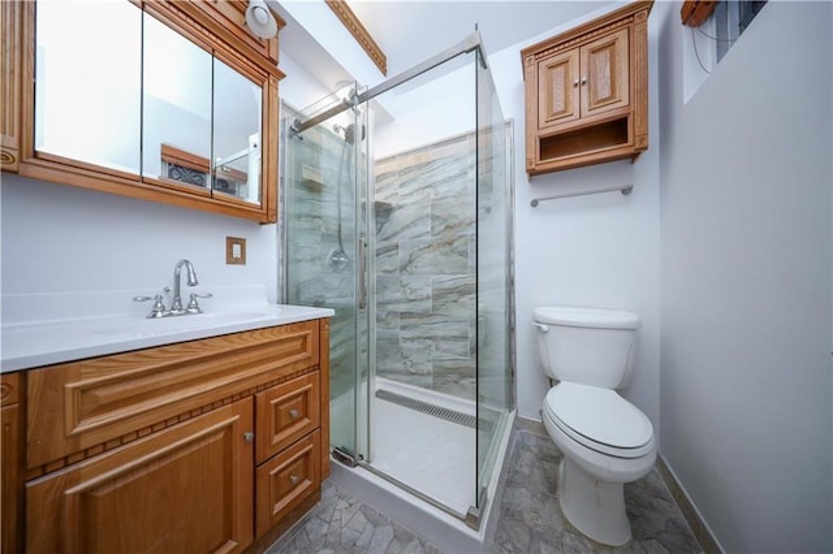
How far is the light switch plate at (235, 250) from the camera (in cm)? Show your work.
Edge pixels: (235, 236), (235, 265)
Actual span: about 13.1 cm
Span in pixels = 265 - 236 = 29 px
Focal length: about 270 px
Depth = focal length * actual span / span in pixels = 270 * 13.1 / 29 = 122.0 cm
